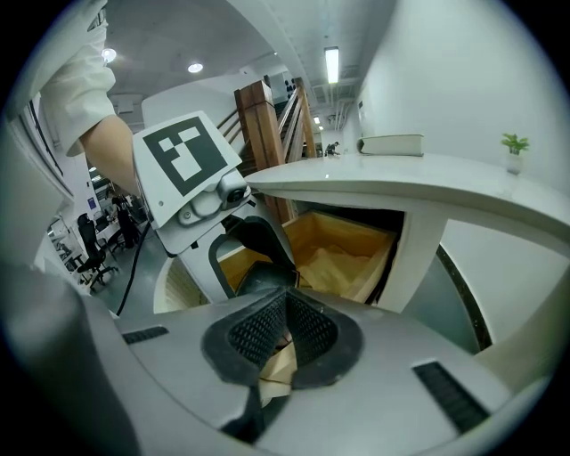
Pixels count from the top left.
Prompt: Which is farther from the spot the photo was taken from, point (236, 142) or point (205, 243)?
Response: point (236, 142)

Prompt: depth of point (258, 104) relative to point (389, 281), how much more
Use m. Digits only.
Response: 0.48

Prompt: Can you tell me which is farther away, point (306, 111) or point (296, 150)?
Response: point (306, 111)

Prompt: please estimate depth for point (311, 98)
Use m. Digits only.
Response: 2.86

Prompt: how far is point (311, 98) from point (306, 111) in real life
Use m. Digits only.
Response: 1.43

